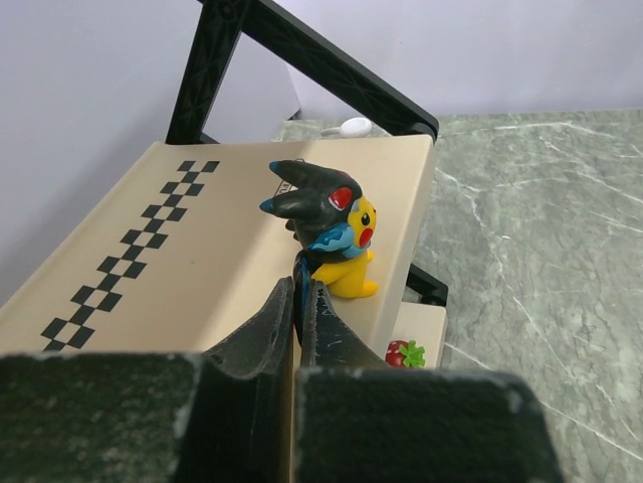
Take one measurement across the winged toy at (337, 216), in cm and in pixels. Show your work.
True span ≈ 3.1 cm
Edge pixels: (301, 244), (364, 196)
Span in the image = √((364 - 301)² + (244 - 196)²) = 79 px
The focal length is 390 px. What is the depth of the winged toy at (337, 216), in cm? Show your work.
Depth = focal length · true span / span in the image = 390 · 3.1 / 79 = 15.3 cm
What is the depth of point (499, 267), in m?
0.437
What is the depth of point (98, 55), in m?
0.436
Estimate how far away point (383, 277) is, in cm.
18.5
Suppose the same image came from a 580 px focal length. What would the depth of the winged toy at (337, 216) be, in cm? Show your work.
Depth = focal length · true span / span in the image = 580 · 3.1 / 79 = 22.8 cm
